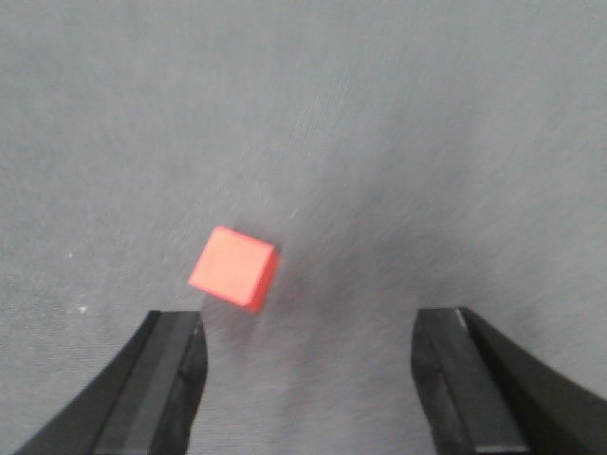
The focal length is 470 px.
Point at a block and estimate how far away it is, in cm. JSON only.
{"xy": [237, 265], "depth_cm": 25.8}
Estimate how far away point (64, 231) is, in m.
0.306
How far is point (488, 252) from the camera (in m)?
0.289
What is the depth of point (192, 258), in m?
0.297
